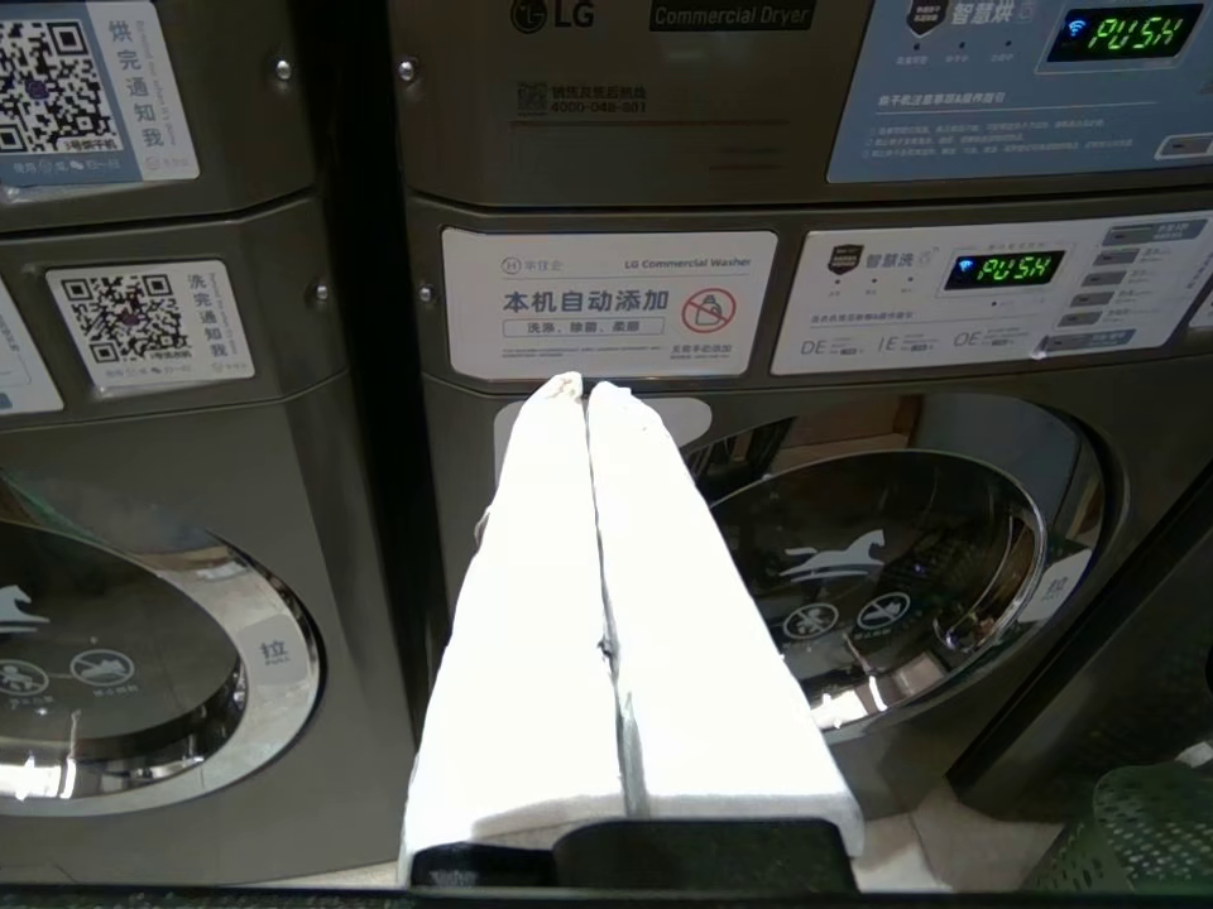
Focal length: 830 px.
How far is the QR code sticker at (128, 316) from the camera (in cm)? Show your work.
True size ≈ 6.2 cm
Edges: (75, 321), (181, 313)
Apparent size = √((181 - 75)² + (321 - 313)²) = 106 px
Depth = focal length × true size / apparent size = 830 × 6.2 / 106 = 48.5 cm
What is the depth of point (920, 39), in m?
0.41
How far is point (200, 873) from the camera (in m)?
1.10
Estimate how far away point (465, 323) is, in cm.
53.0
